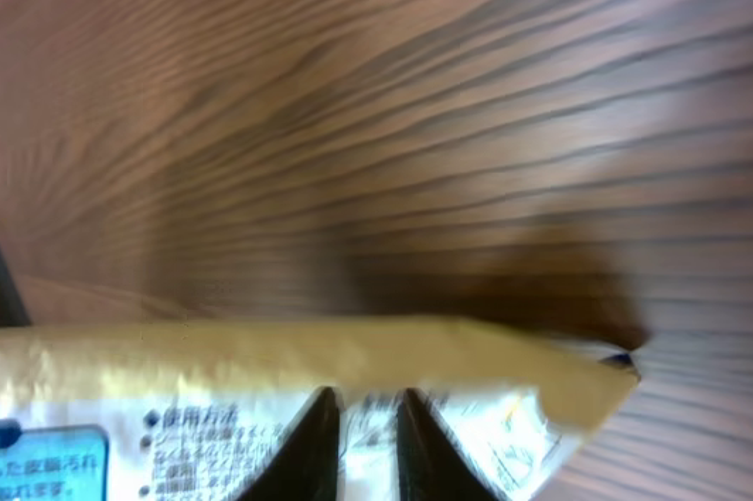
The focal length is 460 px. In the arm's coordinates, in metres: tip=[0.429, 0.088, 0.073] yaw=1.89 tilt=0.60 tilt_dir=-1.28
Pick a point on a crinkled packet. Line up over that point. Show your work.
Crinkled packet: at (421, 408)
Where the gripper would land: (416, 357)
Gap right in the picture: about 0.014 m
Gap up in the picture: about 0.011 m (as if seen from straight overhead; perspective puts the point's pixel below the landing spot)
Picture right, in the arm's axes = (cos(yaw), sin(yaw)) = (cos(1.89), sin(1.89)) = (-0.314, 0.949)
Picture up, in the arm's axes = (-sin(yaw), cos(yaw)) = (-0.949, -0.314)
Move = gap right * picture right + gap up * picture up = 0.014 * (-0.314, 0.949) + 0.011 * (-0.949, -0.314) = (-0.015, 0.010) m
Goal = tip + move = (0.429, 0.088) + (-0.015, 0.010) = (0.414, 0.098) m
Distance to move = sqrt((-0.015)^2 + 0.010^2) = 0.018 m
Lined up before moving (within 0.02 m)? 0.018 < 0.02, so yes
